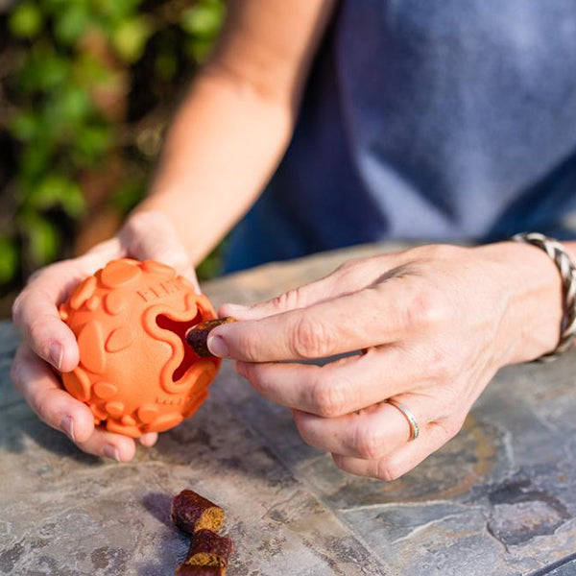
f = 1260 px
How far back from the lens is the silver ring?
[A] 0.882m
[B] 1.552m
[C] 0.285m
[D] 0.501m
[D]
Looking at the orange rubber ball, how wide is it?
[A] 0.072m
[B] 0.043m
[A]
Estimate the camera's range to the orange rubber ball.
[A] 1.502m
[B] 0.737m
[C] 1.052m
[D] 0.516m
[D]
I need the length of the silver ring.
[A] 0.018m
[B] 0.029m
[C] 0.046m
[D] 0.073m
[A]
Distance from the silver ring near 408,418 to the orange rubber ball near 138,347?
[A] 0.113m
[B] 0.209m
[A]
